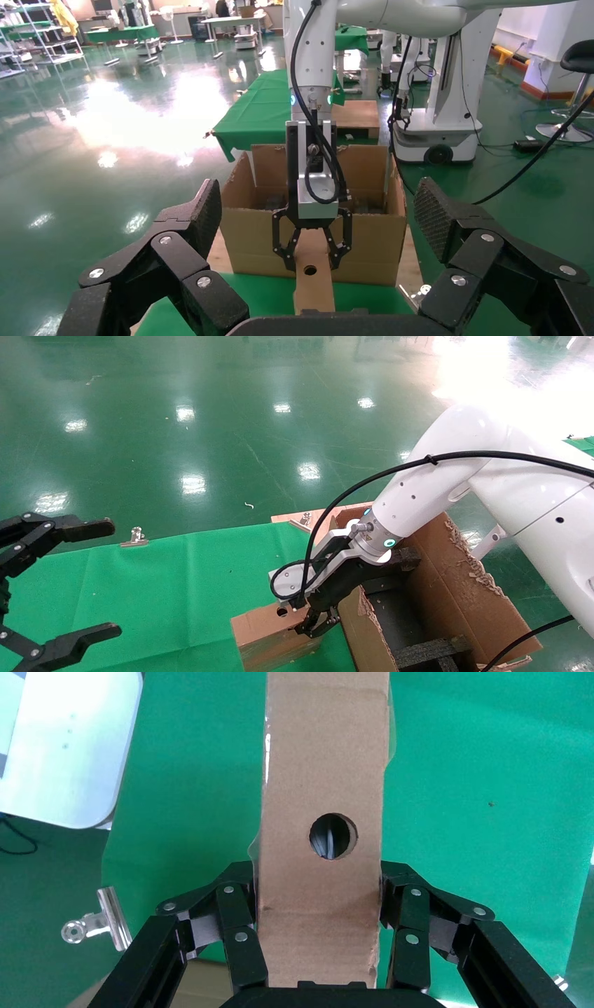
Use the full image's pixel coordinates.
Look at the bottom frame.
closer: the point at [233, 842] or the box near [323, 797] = The box near [323, 797].
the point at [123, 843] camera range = 16 inches.
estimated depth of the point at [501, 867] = 16 inches.
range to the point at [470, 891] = 16 inches.
